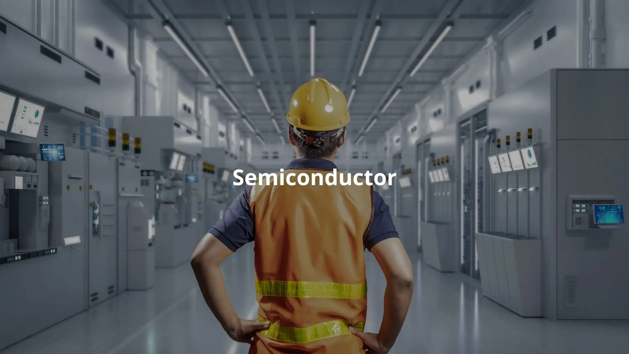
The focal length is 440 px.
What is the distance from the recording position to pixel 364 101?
62.1 feet

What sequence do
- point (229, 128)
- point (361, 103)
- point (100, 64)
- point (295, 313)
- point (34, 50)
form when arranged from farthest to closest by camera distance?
point (229, 128) → point (361, 103) → point (100, 64) → point (34, 50) → point (295, 313)

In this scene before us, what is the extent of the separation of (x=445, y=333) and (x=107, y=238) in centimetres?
515

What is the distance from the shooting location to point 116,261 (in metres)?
7.10

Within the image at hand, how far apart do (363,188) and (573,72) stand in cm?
550

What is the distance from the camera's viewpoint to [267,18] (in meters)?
9.87

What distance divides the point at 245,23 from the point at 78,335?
7922mm

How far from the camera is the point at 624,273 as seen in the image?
18.1ft

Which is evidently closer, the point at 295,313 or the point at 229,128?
the point at 295,313

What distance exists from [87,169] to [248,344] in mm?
3518

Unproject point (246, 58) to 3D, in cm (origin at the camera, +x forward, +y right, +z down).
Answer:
(1213, -189, -330)

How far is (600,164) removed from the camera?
5.60 metres

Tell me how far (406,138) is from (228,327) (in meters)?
21.4

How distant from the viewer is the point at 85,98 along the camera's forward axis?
734cm

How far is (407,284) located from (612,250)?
5.61m

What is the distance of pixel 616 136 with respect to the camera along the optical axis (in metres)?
5.61

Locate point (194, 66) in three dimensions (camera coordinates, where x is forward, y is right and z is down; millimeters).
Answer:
(13898, -3835, -3542)

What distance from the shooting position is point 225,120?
22125 mm

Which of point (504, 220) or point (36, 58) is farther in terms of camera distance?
point (504, 220)

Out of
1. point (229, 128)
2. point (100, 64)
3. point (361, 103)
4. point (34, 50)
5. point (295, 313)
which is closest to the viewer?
point (295, 313)

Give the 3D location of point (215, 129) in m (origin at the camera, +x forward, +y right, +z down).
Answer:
(19.88, -4.53, -2.16)

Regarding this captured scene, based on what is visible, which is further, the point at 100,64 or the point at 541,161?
the point at 100,64

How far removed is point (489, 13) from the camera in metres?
9.76
